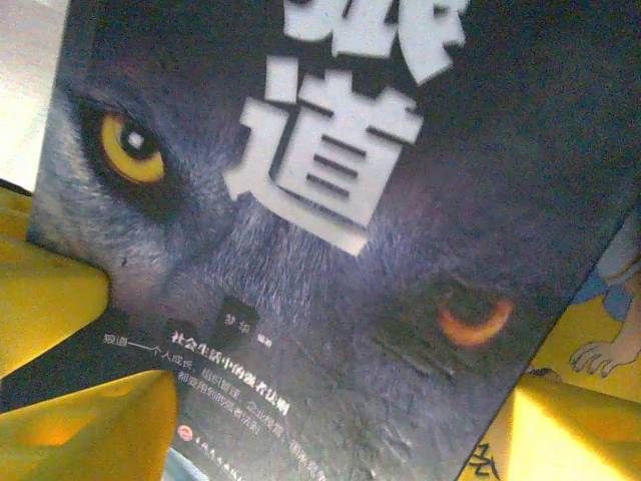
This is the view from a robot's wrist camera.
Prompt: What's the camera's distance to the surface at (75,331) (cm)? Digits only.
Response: 11.4

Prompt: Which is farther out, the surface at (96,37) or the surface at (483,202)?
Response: surface at (96,37)

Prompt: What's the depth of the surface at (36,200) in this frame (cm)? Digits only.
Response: 11.1

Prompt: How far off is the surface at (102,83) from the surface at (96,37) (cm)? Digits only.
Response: 1.2

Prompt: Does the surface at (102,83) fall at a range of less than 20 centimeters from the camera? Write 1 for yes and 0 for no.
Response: 1

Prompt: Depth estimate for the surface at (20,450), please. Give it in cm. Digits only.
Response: 6.0

